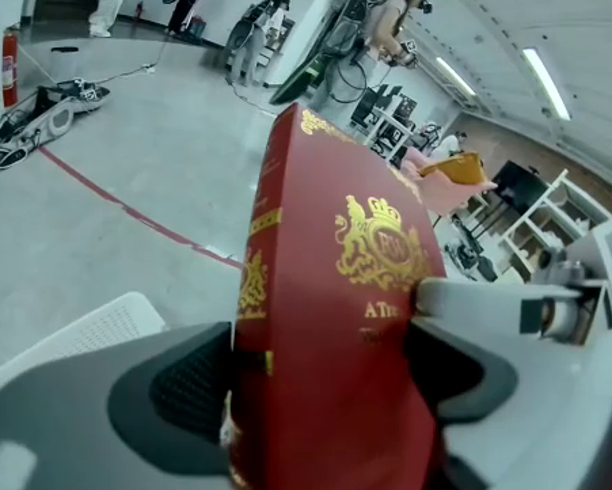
- Depth to the spot at [136, 245], please. Give it in cm.
- 55.3 centimeters
- Depth to the spot at [198, 53], please. Give it in cm.
- 205.1 centimeters
- Depth to the spot at [281, 363], please. Give it in cm.
- 7.2 centimeters
- Depth to the spot at [300, 42], please. Give it in cm.
- 297.2 centimeters
- Depth to the spot at [297, 82], please. Give it in cm.
- 97.5 centimeters
